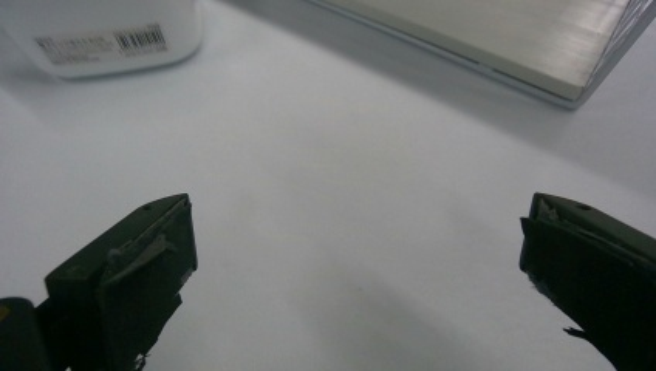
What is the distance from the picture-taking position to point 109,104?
20.3 centimetres

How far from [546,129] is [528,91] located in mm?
31

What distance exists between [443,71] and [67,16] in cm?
22.2

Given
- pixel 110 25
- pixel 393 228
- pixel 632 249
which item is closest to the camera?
pixel 632 249

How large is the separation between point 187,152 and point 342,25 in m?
0.16

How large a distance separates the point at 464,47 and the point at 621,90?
0.10m

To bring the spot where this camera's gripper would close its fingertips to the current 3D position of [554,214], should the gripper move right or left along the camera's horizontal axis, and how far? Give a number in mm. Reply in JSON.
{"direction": "right", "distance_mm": 43}

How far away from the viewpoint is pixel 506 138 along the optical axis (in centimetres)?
19.1

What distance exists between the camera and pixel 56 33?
0.18m

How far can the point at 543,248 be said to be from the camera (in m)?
0.08

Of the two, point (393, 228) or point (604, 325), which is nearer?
point (604, 325)

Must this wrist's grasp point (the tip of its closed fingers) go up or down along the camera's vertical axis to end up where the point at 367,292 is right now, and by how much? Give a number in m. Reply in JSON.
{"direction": "down", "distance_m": 0.038}

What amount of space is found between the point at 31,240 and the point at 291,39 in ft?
0.64

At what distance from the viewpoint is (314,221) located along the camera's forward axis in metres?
0.16

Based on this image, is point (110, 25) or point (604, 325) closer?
point (604, 325)

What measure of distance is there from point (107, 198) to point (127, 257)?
0.407ft

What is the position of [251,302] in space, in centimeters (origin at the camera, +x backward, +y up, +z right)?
(-13.7, -4.8, -3.1)

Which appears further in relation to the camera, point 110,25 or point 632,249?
point 110,25

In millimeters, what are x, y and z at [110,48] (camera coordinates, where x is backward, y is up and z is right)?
(-197, 81, -128)

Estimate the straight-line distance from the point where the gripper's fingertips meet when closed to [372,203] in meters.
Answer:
0.05

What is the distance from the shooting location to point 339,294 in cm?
13.9

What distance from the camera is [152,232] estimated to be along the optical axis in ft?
0.23

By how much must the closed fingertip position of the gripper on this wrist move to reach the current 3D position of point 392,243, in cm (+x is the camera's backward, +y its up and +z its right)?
(-4.0, -2.0, 2.1)

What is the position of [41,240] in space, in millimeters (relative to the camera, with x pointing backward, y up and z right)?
(-151, -25, -130)

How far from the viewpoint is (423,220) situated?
0.16 m

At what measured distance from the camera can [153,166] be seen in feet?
0.58

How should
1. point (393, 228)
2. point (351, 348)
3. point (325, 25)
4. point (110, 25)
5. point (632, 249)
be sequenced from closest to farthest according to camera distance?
point (632, 249) → point (351, 348) → point (393, 228) → point (110, 25) → point (325, 25)
